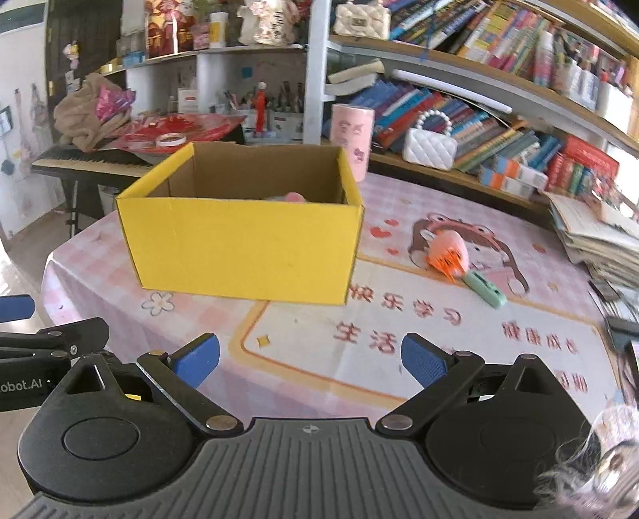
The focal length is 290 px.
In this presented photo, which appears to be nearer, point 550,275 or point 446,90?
point 550,275

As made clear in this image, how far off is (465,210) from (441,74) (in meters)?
0.38

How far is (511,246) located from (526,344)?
0.26 metres

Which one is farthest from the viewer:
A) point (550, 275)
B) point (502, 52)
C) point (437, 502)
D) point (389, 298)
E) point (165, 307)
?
point (502, 52)

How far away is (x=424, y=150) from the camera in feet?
2.05

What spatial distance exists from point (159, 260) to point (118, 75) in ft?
3.80

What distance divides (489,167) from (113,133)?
114.0 centimetres

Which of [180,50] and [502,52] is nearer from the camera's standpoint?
[502,52]

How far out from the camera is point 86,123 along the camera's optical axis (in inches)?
30.73

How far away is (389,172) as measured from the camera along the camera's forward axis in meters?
0.69

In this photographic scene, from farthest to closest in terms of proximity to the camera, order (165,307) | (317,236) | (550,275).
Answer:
(550,275) → (165,307) → (317,236)

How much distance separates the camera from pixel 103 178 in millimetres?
628

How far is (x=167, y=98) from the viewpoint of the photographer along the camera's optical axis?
1057 millimetres

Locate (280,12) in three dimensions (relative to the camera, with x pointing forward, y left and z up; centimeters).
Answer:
(53.8, 6.9, 62.4)

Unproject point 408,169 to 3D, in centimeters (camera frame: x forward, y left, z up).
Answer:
(65.6, -23.8, 22.8)

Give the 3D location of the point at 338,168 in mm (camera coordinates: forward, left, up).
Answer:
(397, -42, 133)

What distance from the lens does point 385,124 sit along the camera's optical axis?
686 mm

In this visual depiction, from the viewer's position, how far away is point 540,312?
0.32 meters

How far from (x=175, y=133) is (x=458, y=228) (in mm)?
708

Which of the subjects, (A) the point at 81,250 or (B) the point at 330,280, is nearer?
(B) the point at 330,280

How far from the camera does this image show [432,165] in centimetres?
63.9

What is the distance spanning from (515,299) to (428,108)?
1.693 ft

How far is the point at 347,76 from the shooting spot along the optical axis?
62.5cm
